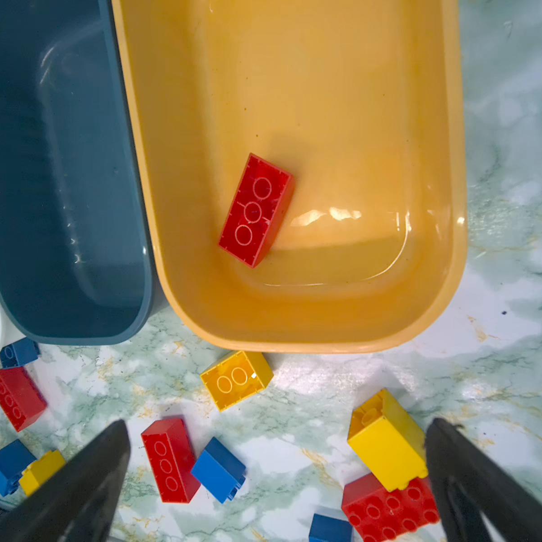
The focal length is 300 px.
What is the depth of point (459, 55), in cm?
11.7
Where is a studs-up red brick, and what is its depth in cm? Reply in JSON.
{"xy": [383, 514], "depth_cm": 6.7}
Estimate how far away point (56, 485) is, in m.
0.063
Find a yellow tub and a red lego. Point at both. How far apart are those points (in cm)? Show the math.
Yellow tub: at (322, 85), depth ~ 19.5 cm
Red lego: at (262, 198), depth ~ 19.5 cm
Difference in the image plane ~ 7.7 cm
Depth difference = 19.5 - 19.5 = 0.0 cm
Distance = sqrt(difference in the image plane**2 + depth difference**2) = sqrt(7.7**2 + 0.0**2) = 7.7 cm
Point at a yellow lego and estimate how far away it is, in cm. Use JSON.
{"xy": [385, 437], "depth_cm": 18.7}
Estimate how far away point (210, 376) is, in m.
0.238
